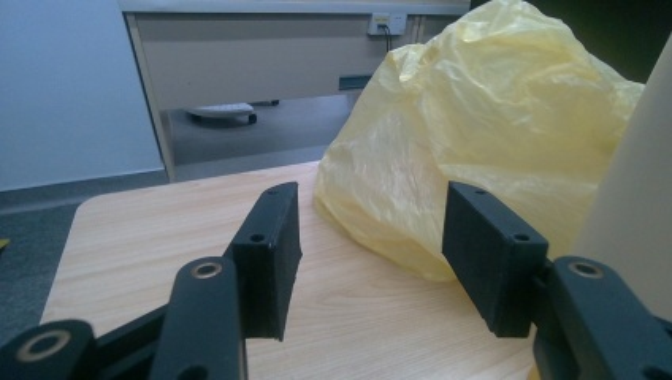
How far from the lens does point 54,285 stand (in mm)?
297

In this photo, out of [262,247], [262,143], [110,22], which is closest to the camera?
[262,247]

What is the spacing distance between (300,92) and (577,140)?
53.23 inches

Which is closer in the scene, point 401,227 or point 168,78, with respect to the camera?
point 401,227

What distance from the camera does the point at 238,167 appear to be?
5.333 ft

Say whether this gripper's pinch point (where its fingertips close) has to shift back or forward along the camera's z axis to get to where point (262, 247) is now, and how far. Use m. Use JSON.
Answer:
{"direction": "back", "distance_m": 0.042}

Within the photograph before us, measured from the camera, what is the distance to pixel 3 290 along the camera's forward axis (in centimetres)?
98.1

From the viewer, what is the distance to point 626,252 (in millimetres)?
154

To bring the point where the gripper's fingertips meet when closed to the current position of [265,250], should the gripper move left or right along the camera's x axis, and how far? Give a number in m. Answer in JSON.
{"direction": "left", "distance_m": 0.024}

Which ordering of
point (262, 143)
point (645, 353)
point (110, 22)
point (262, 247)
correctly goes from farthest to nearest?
point (262, 143) → point (110, 22) → point (262, 247) → point (645, 353)

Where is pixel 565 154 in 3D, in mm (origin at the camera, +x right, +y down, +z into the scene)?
(187, -29, 280)

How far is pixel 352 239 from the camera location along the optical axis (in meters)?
0.369

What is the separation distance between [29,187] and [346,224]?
4.863 ft

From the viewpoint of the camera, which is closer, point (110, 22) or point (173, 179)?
point (110, 22)

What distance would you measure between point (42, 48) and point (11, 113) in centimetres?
25.2

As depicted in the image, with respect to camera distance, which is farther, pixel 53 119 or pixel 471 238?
pixel 53 119

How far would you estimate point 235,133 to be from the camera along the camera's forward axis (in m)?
1.903

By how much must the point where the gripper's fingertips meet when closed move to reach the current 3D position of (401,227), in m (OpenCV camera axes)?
(0.049, 0.026, 0.197)

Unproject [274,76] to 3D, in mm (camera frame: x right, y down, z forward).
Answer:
(-260, -476, 1440)

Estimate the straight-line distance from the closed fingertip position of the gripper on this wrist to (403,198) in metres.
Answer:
0.211

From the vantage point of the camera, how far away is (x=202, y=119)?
2.027 meters

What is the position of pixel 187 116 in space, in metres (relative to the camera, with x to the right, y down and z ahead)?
(-0.894, -0.443, 2.055)

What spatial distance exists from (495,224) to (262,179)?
403 millimetres

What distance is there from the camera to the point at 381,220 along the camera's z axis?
0.323 meters

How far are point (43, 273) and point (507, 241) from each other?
1365 mm

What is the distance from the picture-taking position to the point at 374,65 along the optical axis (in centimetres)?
158.3
